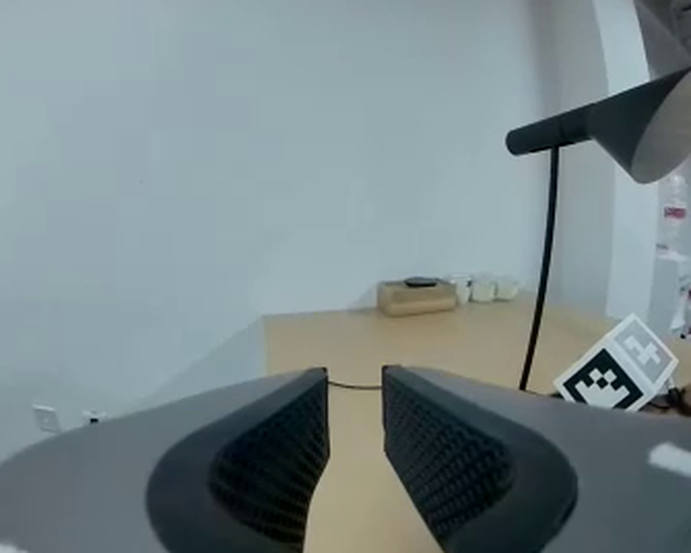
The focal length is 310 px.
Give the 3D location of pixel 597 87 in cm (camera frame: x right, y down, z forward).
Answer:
(108.7, -76.3, 95.2)

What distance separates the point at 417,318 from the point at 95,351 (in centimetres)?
98.1

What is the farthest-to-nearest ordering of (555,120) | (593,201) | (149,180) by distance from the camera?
(593,201)
(149,180)
(555,120)

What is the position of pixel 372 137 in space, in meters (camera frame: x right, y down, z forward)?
(0.085, -0.436, 0.908)

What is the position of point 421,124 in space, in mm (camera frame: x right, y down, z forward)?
(260, -506, 949)

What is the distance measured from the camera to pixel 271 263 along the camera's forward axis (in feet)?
2.973

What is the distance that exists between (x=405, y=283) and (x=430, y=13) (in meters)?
0.982

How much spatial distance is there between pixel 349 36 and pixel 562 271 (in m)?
1.337

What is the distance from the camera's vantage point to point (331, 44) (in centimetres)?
79.8

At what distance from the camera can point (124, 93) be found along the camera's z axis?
2.189 ft

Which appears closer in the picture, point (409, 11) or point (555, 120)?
point (555, 120)

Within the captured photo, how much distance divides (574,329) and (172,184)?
1.205 meters

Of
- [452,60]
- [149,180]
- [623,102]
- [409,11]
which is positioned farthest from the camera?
[452,60]

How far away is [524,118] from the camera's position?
1079 mm

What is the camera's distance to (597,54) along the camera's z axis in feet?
2.949

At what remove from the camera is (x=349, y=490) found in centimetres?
35.5

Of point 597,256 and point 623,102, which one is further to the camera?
point 597,256

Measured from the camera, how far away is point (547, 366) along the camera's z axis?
0.607 meters

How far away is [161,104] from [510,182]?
1.253 m

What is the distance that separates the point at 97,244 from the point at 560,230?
70.01 inches

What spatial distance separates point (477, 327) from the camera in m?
0.854

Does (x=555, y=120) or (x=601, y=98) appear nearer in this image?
(x=555, y=120)

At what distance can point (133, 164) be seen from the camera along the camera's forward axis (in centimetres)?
72.5
